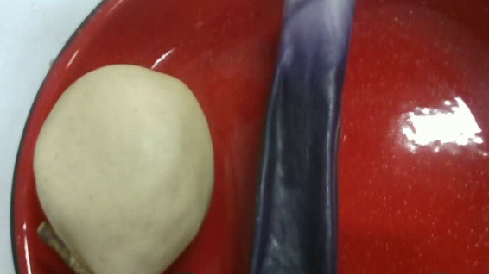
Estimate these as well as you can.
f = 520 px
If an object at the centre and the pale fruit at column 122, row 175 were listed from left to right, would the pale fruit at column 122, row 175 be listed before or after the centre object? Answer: before
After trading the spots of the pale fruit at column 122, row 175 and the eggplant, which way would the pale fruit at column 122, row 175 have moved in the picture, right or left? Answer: right
